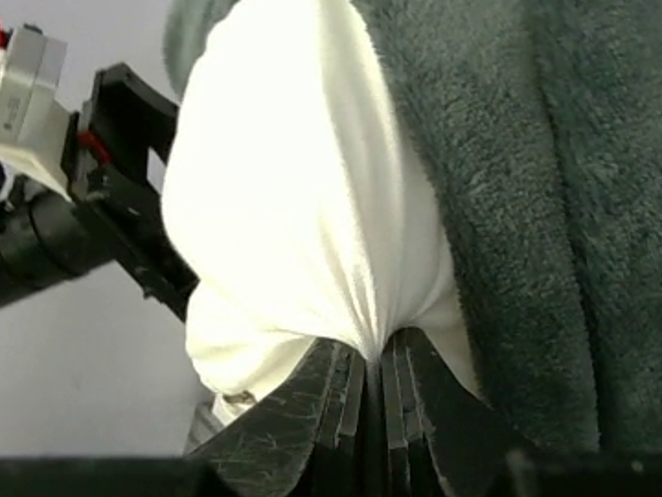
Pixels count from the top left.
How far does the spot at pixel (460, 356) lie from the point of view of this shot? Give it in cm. The camera sees the spot at pixel (460, 356) at a depth of 12.9 centimeters.
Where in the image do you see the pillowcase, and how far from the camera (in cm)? (298, 168), 12.4 centimeters
